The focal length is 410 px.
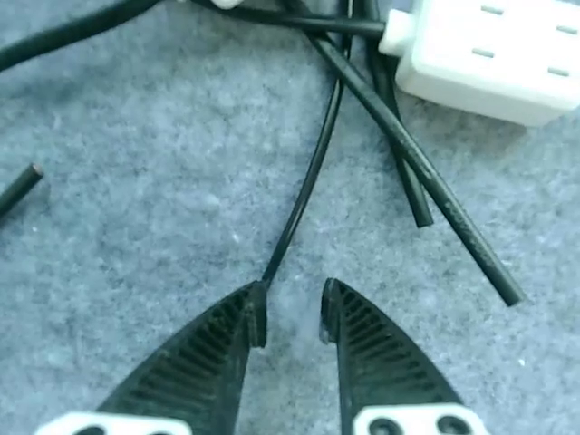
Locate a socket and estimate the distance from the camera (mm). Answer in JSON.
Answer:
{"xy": [489, 60], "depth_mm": 111}

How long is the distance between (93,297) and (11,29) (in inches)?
3.38

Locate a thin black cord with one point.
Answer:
(304, 199)

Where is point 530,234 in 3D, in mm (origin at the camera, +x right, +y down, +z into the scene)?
(76, 5, 136)

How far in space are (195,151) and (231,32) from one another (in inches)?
1.54

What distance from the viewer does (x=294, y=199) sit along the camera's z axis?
130 mm

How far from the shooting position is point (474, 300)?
13.4 cm

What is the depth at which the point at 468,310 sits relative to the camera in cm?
13.4

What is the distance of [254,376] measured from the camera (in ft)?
0.427

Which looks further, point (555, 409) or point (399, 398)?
point (555, 409)

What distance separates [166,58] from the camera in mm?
127

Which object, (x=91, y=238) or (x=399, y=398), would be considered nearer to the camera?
(x=399, y=398)

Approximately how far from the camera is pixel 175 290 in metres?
0.128

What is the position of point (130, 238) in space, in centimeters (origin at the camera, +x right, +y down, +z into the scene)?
(-5.3, 0.7, 12.7)

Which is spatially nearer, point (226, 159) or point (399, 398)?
point (399, 398)

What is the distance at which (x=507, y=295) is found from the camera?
106mm

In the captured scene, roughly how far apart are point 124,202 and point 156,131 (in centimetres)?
2.4

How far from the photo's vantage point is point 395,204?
0.133 metres

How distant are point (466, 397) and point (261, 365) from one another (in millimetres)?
68
